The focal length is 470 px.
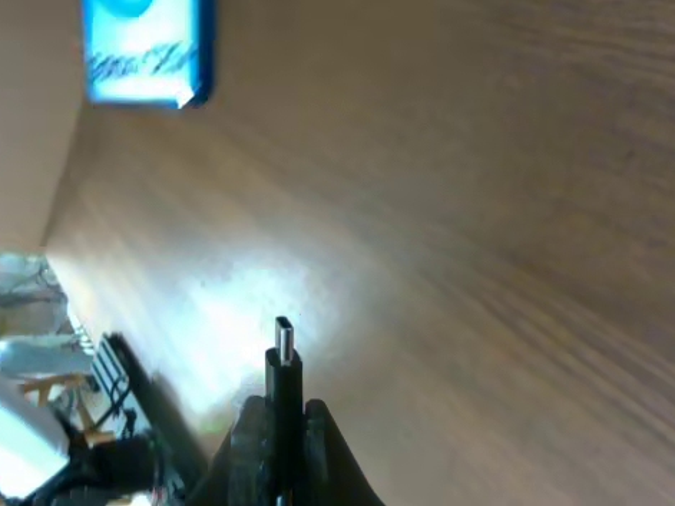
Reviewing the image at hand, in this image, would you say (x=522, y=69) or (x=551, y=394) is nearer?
(x=551, y=394)

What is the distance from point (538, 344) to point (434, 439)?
0.100 m

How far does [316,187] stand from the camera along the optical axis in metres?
0.428

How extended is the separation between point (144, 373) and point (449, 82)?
1.615 ft

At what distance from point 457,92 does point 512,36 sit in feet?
0.161

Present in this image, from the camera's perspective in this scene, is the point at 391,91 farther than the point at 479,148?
Yes

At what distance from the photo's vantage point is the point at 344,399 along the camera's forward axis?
15.33 inches

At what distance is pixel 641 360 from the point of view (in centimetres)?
27.2

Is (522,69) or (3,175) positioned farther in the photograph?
(3,175)

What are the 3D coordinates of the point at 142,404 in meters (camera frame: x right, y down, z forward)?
(-0.251, 0.195, 0.576)

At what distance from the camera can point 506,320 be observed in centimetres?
31.7

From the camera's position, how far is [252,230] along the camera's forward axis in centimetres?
47.6

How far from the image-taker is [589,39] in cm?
30.2

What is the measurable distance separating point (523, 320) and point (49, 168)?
82.6 cm

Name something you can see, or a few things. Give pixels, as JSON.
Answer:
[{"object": "charger plug", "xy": [283, 354]}]

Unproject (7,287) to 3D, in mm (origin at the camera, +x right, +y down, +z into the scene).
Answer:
(-1705, 179, 2250)

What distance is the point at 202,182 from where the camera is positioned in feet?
1.760

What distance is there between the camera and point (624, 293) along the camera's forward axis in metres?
0.279
